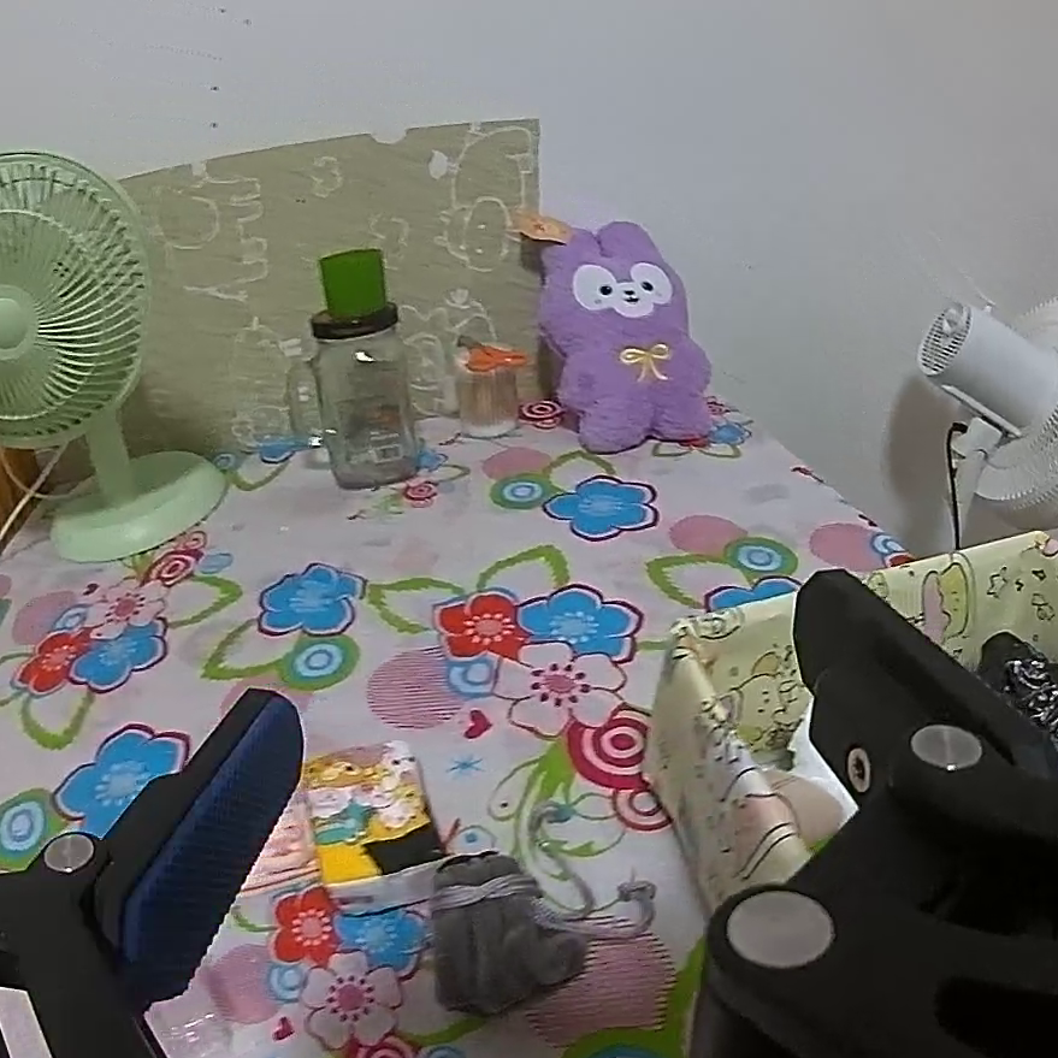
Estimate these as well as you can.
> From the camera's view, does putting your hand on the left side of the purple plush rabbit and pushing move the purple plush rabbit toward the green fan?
no
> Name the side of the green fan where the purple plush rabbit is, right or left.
right
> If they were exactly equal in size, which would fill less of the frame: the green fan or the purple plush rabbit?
the purple plush rabbit
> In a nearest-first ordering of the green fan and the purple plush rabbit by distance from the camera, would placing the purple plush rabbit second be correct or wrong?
correct
